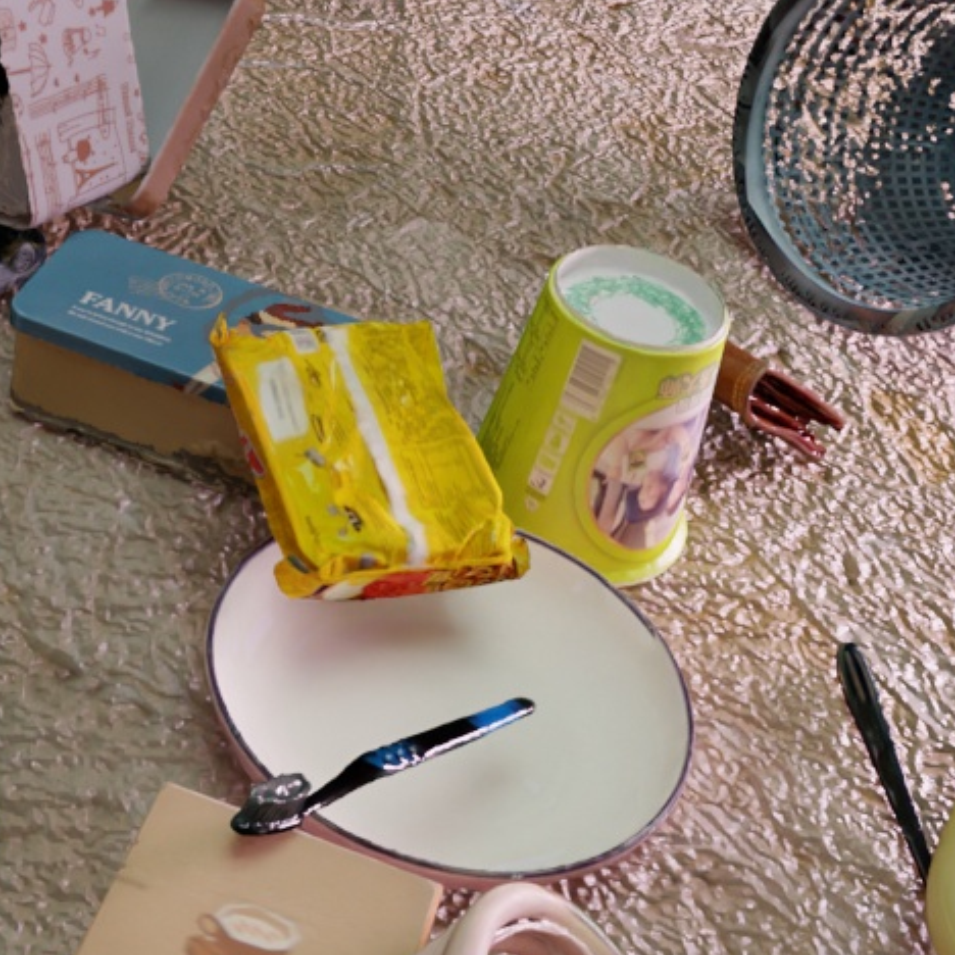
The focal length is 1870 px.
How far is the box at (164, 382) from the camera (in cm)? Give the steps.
Edge pixels: (74, 233), (340, 322)
Real size ≈ 12.7 cm
Size in pixels = sqrt((340 - 74)^2 + (322 - 233)^2) = 280 px
Distance = focal length * real size / size in pixels = 1870 * 12.7 / 280 = 84.8 cm
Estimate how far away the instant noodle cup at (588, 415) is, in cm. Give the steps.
Edge pixels: (642, 248), (577, 559)
Real size ≈ 14.1 cm
Size in pixels = sqrt((642 - 577)^2 + (559 - 248)^2) = 318 px
Distance = focal length * real size / size in pixels = 1870 * 14.1 / 318 = 82.9 cm
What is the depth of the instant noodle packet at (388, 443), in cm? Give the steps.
Edge pixels: (216, 324), (527, 568)
Real size ≈ 15.8 cm
Size in pixels = sqrt((527 - 216)^2 + (568 - 324)^2) = 395 px
Distance = focal length * real size / size in pixels = 1870 * 15.8 / 395 = 74.8 cm
